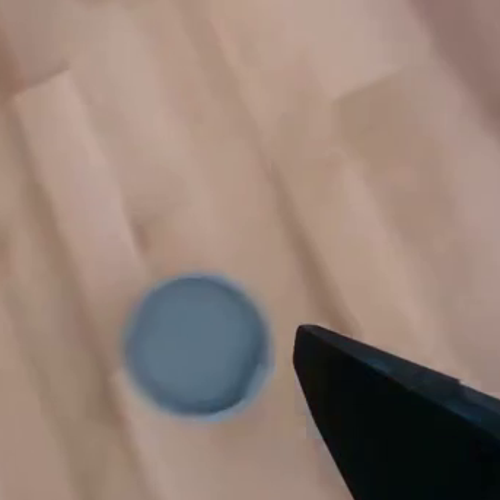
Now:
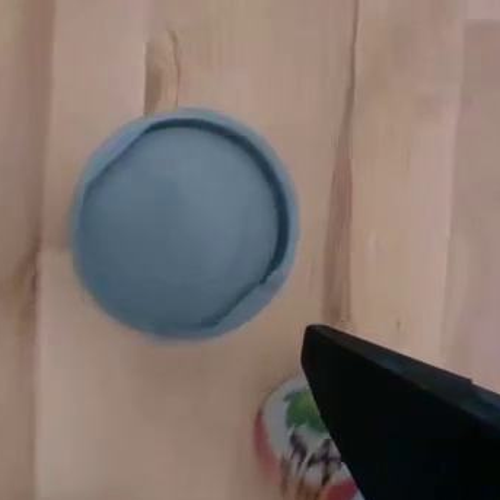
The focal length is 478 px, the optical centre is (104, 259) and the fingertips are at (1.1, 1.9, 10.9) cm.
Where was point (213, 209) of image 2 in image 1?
[212, 326]
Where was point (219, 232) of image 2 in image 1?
[222, 337]
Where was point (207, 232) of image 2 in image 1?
[214, 341]
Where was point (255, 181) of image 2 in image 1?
[231, 303]
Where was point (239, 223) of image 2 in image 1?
[232, 327]
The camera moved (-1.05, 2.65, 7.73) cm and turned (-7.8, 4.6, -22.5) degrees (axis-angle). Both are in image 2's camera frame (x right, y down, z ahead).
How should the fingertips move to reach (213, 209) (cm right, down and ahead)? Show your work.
In image 1: (212, 326)
Lens distortion: small
Without the rotation = (212, 326) rotated by (7.8, -4.6, 22.5) degrees = (152, 289)
Shift in y = 289 - 209 = 80 px
Pixels from centre = 289 - 259 = 30 px
Depth = (focal length * move down - pixels from centre * move ahead) / shift = (478 * 2.65 - 30 * 7.73) / 80 = (1266.7 - 231.9) / 80 = 1034.8 / 80 = 12.9 cm
Right of the camera = (x - centre x) * depth / focal length = (213 - 104) * 12.9 / 478 = 2.9 cm
Down from the camera = (y - centre y) * depth / focal length = (209 - 259) * 12.9 / 478 = -1.3 cm
From the fingertips = (right, down, depth) - fingertips = (2.9, -1.3, 12.9) - (1.1, 1.9, 10.9) = (1.8, -3.2, 2.0) cm
Would closing now pinch that exact spot? no
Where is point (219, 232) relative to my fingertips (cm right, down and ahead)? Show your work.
In image 1: (222, 337)
Lens distortion: small
Without the rotation = (222, 337) rotated by (7.8, -4.6, 22.5) degrees = (156, 303)
Shift in y = 303 - 232 = 71 px
Pixels from centre = 303 - 259 = 44 px
Depth = (focal length * move down - pixels from centre * move ahead) / shift = (478 * 2.65 - 44 * 7.73) / 71 = (1266.7 - 340.12) / 71 = 926.58 / 71 = 13.1 cm
Right of the camera = (x - centre x) * depth / focal length = (219 - 104) * 13.1 / 478 = 3.2 cm
Down from the camera = (y - centre y) * depth / focal length = (232 - 259) * 13.1 / 478 = -0.7 cm
From the fingertips = (right, down, depth) - fingertips = (3.2, -0.7, 13.1) - (1.1, 1.9, 10.9) = (2.1, -2.6, 2.2) cm
Would closing now pinch that exact spot? no
